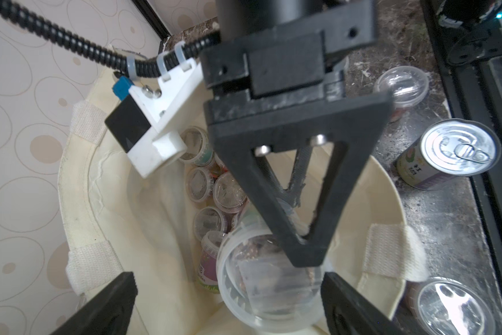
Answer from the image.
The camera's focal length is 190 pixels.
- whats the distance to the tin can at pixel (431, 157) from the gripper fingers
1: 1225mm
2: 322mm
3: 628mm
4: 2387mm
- 2
